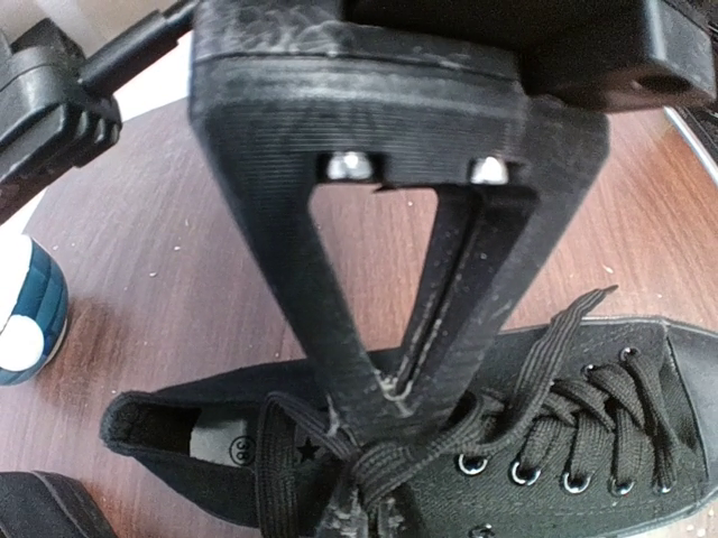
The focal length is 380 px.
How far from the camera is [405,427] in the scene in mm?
76

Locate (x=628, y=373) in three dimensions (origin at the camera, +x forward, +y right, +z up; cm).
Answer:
(10.6, 8.9, -3.2)

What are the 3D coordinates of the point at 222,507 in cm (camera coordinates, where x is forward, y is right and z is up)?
(10.1, -4.7, -7.4)

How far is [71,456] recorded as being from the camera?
169mm

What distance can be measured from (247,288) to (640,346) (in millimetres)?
195

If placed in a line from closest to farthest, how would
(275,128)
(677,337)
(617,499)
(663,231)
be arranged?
1. (275,128)
2. (617,499)
3. (677,337)
4. (663,231)

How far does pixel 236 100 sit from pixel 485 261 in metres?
0.05

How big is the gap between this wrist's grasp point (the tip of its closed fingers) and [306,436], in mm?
21

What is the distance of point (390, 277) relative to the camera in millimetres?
194

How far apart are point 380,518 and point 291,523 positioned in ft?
0.11

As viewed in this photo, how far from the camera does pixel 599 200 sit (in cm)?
19.4

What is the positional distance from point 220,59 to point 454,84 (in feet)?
0.10

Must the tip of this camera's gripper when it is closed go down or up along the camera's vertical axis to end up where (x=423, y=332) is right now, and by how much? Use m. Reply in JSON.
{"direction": "up", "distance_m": 0.042}

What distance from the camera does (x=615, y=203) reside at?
19.0 centimetres

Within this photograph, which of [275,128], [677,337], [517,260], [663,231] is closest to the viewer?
[275,128]

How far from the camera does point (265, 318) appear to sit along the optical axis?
0.20 meters

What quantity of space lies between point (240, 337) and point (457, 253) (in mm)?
149

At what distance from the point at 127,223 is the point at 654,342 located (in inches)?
14.09

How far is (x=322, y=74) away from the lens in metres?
0.04

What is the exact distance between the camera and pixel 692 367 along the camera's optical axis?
0.10 metres

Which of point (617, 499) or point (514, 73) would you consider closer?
point (514, 73)

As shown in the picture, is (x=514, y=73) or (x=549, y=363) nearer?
(x=514, y=73)

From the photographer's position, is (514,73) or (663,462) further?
(663,462)

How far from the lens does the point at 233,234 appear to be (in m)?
0.23

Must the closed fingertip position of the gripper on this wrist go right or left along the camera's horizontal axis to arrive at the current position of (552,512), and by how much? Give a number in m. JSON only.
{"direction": "right", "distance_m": 0.053}

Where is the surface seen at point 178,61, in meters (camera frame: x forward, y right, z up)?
(0.406, -0.256, 0.296)

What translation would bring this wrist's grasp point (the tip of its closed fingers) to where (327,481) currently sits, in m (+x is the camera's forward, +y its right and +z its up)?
(0.002, -0.013, -0.003)
